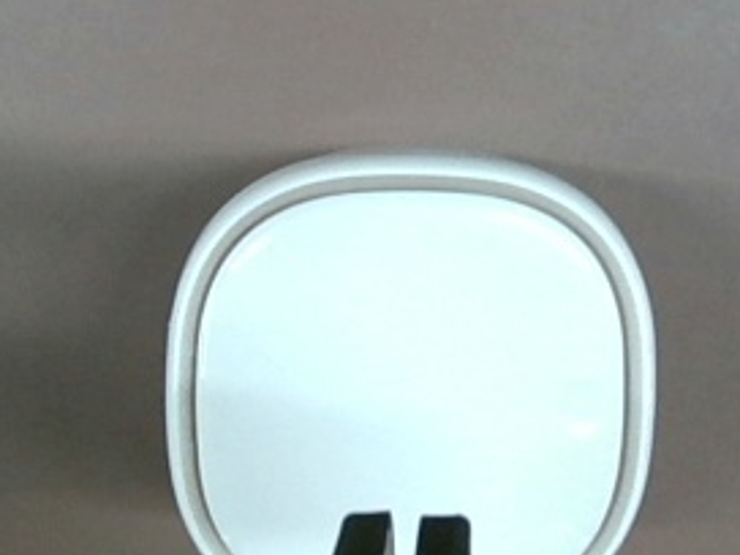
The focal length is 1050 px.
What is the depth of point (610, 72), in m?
0.409
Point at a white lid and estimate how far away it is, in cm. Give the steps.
Position in the image: (412, 333)
Edges: (167, 384), (651, 384)
Size in pixels = 651 - 167 = 484 px
Physical size ≈ 12.9 cm
Distance from the camera = focal length * physical size / size in pixels = 1050 * 12.9 / 484 = 28.0 cm
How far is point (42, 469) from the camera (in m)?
0.412
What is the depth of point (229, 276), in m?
0.274
